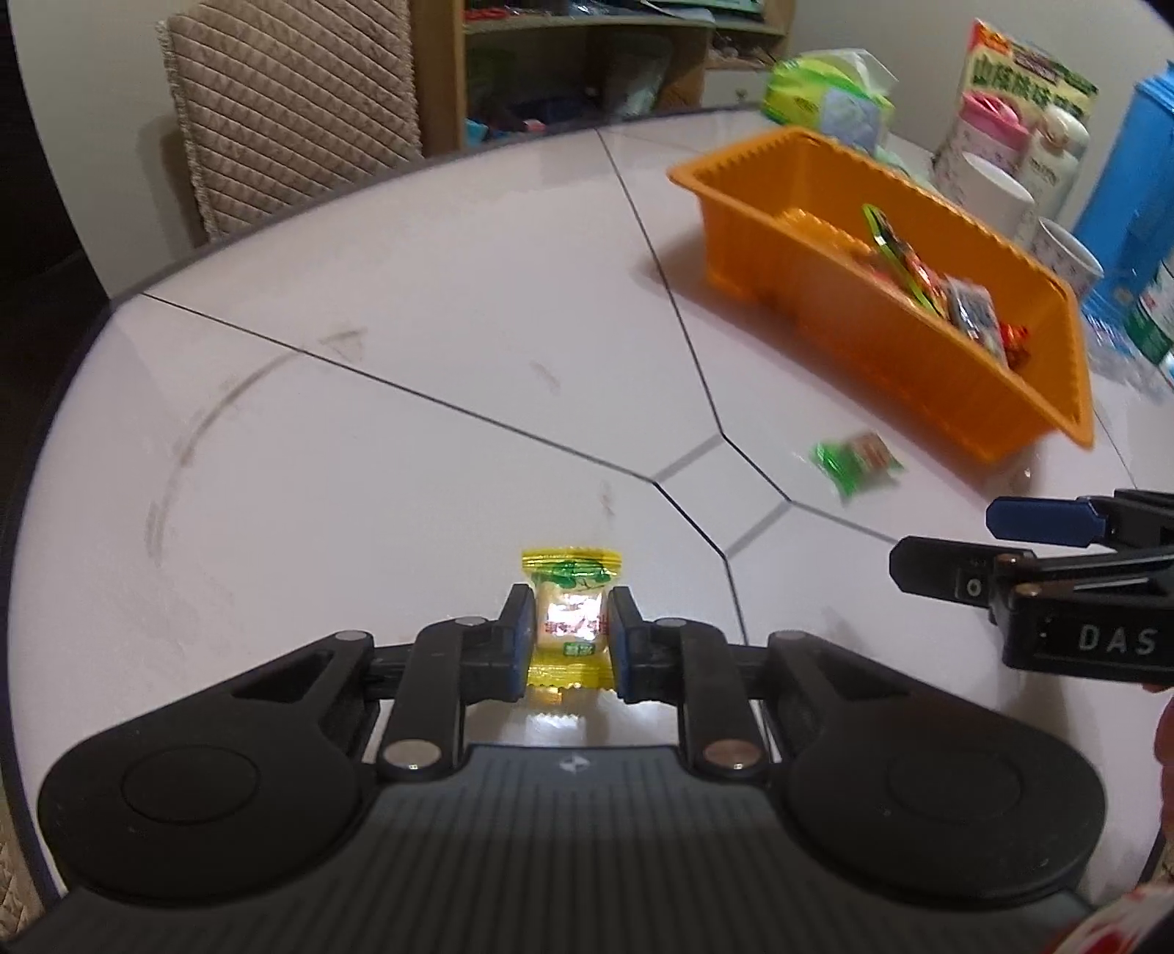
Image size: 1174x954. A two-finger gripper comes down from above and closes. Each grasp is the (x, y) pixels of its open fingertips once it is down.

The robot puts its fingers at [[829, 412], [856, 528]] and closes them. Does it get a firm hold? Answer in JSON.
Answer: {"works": false, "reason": "blocked"}

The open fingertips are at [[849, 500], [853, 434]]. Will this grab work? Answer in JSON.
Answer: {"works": true}

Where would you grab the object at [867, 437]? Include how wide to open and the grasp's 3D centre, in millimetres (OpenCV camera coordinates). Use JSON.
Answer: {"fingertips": [[836, 434], [875, 498]], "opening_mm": 39, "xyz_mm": [136, 0, 240]}

